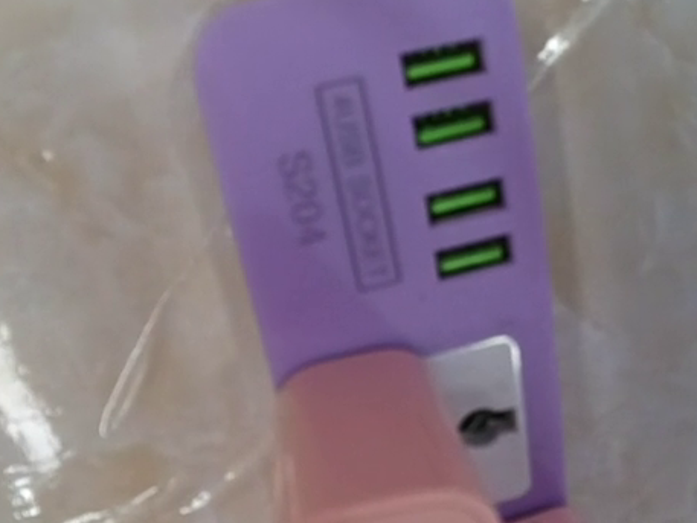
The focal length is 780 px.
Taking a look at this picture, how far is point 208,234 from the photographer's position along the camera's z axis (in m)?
0.144

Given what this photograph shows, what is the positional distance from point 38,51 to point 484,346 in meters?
0.092

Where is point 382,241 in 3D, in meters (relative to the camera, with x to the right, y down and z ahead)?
(0.005, -0.003, 0.119)

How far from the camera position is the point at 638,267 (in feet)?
0.542

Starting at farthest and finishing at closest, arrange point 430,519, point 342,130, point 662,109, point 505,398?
point 662,109 > point 505,398 > point 342,130 > point 430,519

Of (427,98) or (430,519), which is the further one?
(427,98)

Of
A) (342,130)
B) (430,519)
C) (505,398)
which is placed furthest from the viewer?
(505,398)

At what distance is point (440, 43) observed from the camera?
0.366 ft

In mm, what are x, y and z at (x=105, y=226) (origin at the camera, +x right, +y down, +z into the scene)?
(-45, -7, 140)

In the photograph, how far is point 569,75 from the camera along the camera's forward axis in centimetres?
14.8

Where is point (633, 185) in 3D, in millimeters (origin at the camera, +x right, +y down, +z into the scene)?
(60, -16, 159)

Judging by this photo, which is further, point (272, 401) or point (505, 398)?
point (272, 401)

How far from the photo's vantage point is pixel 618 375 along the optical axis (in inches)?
6.84

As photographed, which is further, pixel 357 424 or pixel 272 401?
pixel 272 401

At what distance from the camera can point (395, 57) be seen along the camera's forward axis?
0.364 ft

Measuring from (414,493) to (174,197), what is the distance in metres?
0.078

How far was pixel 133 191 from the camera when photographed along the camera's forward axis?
0.139m

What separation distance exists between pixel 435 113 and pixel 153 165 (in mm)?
54

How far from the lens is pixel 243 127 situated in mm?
110

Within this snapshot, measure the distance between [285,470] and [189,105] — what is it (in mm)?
70

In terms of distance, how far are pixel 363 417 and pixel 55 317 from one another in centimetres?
7.1

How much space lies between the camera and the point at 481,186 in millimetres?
120

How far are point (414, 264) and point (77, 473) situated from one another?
8.7 centimetres
